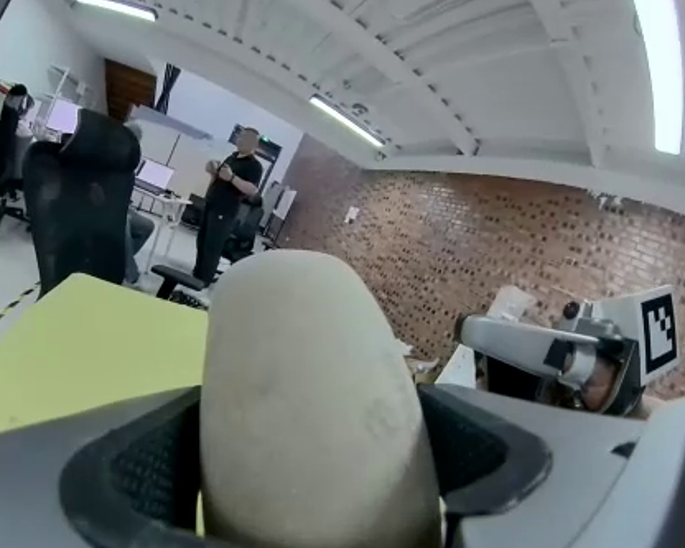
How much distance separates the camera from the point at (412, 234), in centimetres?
320.5 centimetres
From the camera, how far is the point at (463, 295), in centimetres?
242.6 centimetres
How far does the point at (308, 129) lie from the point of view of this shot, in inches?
146.7 inches
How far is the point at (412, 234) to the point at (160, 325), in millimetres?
3103 millimetres
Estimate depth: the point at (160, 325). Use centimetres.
47.5 centimetres
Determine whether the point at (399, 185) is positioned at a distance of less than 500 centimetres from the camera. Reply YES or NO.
YES
